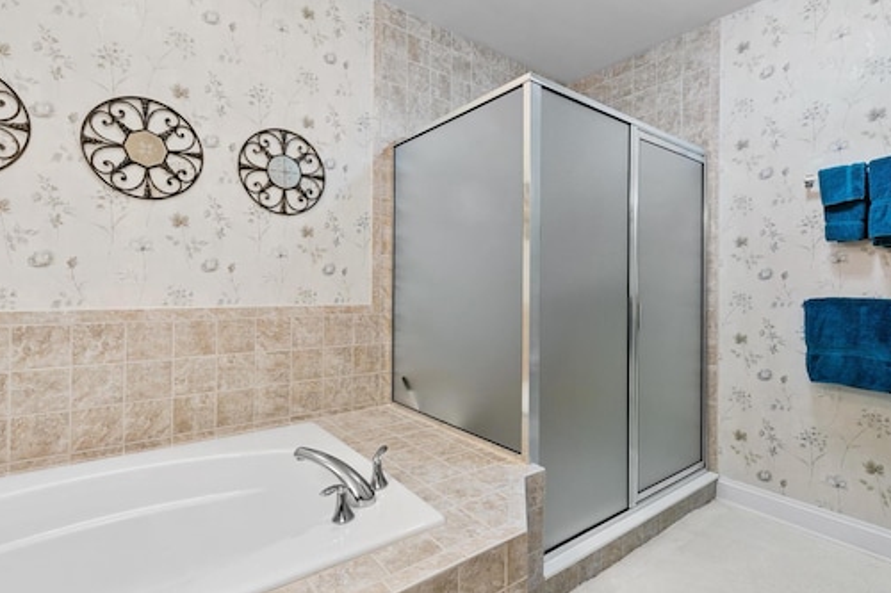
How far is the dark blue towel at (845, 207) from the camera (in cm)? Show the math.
Endpoints: (840, 165), (850, 242)
Physical size ≈ 30.7 cm
Apparent size = sqrt((850 - 840)^2 + (242 - 165)^2) = 78 px
Focal length ≈ 440 px
Depth = focal length * physical size / apparent size = 440 * 30.7 / 78 = 173.2 cm
